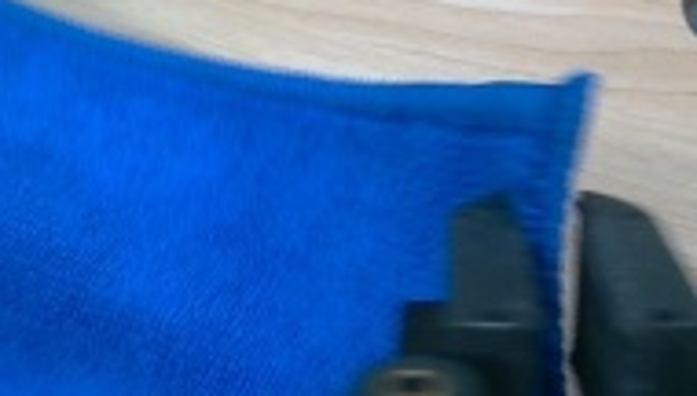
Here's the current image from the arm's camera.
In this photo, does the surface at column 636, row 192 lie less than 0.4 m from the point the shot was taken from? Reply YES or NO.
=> YES
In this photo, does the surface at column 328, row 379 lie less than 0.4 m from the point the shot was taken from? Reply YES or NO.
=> YES
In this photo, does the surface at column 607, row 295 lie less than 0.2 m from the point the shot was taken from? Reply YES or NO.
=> YES
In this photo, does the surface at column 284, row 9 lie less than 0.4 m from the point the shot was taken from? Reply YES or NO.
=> YES
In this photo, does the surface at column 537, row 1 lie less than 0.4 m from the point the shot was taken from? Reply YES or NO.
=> YES
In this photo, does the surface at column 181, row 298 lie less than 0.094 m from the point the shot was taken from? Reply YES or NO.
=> NO
